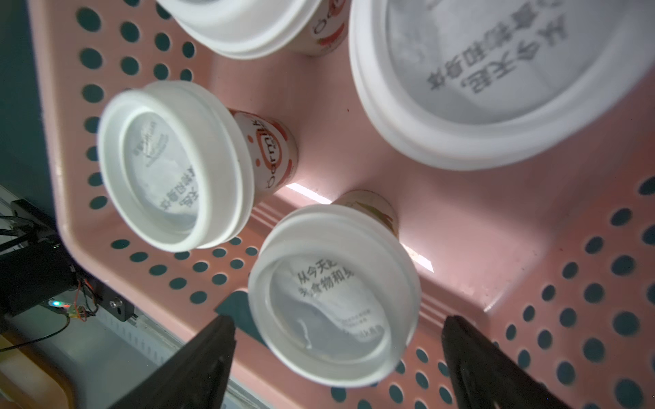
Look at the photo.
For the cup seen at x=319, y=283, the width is seven centimetres.
